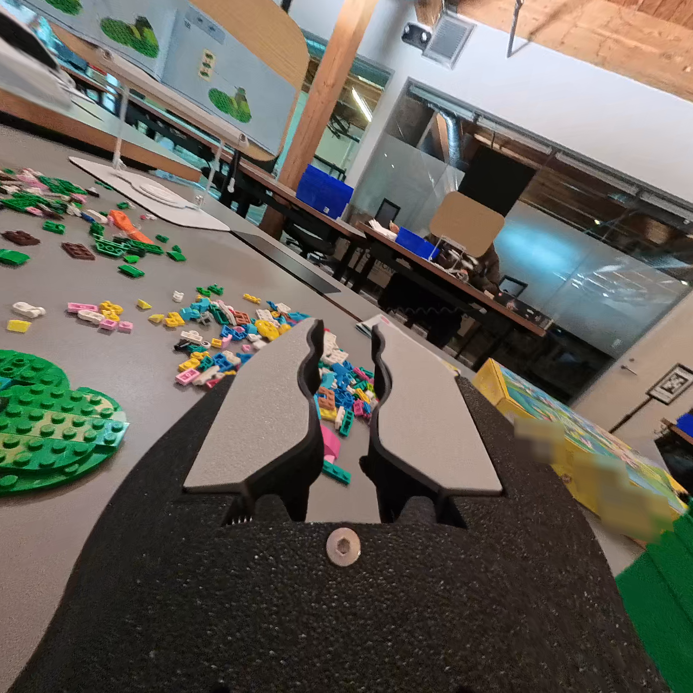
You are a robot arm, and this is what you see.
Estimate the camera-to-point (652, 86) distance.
2.66 m
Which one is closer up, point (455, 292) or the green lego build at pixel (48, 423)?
The green lego build at pixel (48, 423)
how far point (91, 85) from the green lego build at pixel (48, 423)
4.86 m
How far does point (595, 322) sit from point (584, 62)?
2.55 m
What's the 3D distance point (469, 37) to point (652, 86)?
1.79 m
